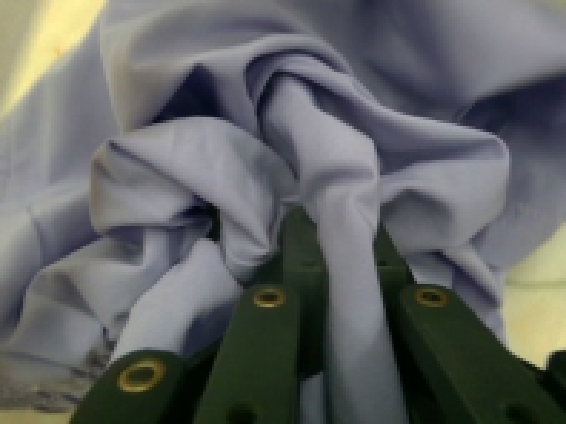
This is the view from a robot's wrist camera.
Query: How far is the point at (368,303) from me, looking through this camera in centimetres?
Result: Around 7.2 cm.
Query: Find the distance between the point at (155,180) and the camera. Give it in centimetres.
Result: Around 9.6 cm.
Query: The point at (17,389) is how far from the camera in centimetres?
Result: Around 11.1 cm.
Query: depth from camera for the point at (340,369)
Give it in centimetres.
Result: Around 7.0 cm.
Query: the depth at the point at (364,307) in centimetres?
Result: Around 7.2 cm.
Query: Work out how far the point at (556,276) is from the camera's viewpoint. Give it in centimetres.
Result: Around 15.4 cm.
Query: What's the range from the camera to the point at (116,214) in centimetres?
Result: Around 9.7 cm.
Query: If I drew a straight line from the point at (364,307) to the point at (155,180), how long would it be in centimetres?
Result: Around 5.9 cm.
